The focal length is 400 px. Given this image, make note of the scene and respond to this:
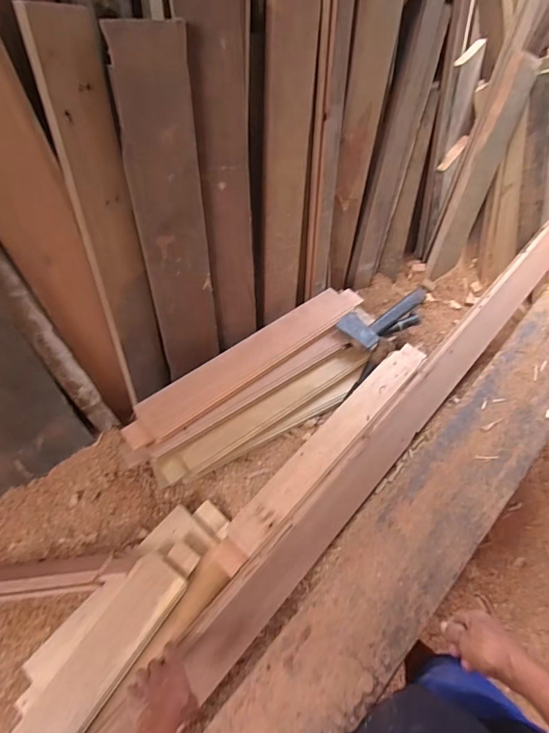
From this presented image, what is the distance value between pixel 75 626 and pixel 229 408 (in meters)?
0.532

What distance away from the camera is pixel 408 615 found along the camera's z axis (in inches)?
27.38

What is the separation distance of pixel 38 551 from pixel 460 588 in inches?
46.09

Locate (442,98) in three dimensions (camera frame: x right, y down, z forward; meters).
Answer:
(0.464, -0.740, 1.106)

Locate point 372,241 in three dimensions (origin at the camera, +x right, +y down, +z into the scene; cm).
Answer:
(31.0, -39.3, 126.2)

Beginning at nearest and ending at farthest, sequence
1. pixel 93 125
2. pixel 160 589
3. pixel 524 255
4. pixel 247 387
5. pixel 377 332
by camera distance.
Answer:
pixel 93 125, pixel 160 589, pixel 247 387, pixel 377 332, pixel 524 255

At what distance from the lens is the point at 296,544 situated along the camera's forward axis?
812mm

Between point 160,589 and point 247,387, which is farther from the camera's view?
point 247,387

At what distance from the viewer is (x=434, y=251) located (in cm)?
142.3

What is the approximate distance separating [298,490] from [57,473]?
1.798 ft

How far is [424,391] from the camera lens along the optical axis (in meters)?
1.012

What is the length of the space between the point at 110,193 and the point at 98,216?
0.051 metres

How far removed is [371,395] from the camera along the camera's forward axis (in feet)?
3.277

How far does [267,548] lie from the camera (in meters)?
0.797

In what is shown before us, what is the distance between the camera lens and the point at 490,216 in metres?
1.418

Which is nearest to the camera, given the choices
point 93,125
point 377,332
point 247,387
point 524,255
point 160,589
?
point 93,125

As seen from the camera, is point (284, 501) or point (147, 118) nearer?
point (147, 118)

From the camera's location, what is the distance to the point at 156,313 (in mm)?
905

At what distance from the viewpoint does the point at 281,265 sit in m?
1.035

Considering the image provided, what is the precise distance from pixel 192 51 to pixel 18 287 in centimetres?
49.7

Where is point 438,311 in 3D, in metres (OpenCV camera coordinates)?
(0.553, -0.187, 1.352)

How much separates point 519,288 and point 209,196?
3.094 feet
